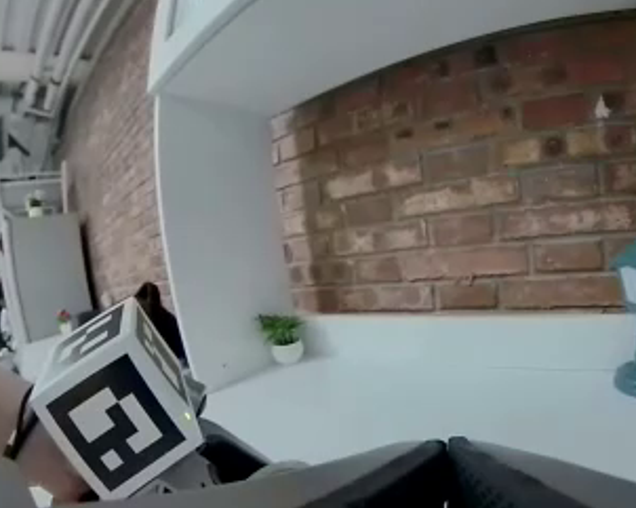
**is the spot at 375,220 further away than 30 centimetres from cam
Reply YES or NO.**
YES

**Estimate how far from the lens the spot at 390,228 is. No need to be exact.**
62 centimetres

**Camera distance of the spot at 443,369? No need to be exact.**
46 centimetres

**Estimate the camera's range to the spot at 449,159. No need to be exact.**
52 centimetres

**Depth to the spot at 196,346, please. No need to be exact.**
58 centimetres

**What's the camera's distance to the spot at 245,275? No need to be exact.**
66 centimetres

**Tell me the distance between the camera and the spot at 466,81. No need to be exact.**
49 centimetres

